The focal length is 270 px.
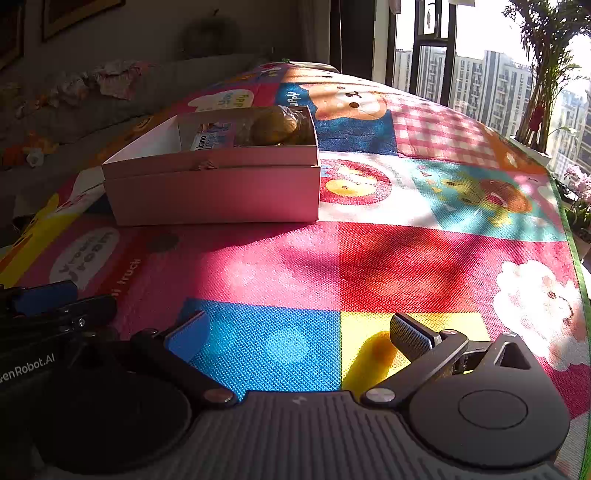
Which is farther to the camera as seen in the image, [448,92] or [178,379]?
[448,92]

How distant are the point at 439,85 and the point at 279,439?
3411 mm

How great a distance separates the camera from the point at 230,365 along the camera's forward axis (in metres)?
0.133

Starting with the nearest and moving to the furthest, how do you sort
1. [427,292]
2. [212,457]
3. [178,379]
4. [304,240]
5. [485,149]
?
[212,457], [178,379], [427,292], [304,240], [485,149]

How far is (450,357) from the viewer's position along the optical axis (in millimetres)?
73

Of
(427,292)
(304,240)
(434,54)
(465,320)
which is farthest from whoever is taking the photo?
(434,54)

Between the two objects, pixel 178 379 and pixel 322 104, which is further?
pixel 322 104

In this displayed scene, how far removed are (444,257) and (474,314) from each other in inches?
2.31

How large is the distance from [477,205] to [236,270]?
279 millimetres

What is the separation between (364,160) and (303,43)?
41.85 inches

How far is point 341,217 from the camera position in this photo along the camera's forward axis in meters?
0.242

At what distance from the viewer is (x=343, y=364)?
0.134 m

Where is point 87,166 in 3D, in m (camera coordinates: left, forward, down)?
(0.424, 0.411, -0.166)

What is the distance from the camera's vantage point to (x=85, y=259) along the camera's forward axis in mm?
194

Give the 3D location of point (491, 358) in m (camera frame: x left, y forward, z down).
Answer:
(-0.060, 0.066, 0.034)

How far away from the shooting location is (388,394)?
0.190 ft

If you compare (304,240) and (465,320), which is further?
(304,240)

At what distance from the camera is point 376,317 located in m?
0.159

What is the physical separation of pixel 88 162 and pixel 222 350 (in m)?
0.532

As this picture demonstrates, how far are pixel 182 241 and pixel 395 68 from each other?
4171 mm

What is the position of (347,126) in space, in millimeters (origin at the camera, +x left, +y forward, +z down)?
(-76, 401, -196)

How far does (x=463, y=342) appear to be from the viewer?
3.16 inches

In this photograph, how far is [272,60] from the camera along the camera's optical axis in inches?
46.17
